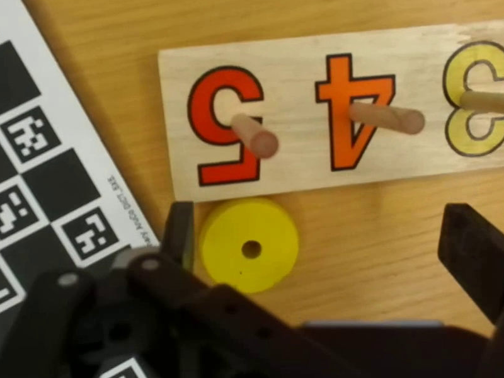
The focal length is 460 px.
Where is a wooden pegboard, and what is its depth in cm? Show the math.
Position in the image: (293, 165)
Edges: (394, 29), (410, 177)
Apparent span = √((410 − 394)² + (177 − 29)²) = 149 px
Physical span ≈ 5.3 cm
Distance from the camera = focal length × physical span ÷ apparent span = 460 × 5.3 ÷ 149 = 16.4 cm
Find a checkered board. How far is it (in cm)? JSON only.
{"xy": [66, 177], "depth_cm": 16.0}
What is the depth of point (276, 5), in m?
0.163
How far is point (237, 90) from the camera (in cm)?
15.6
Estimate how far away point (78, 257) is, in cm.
16.5
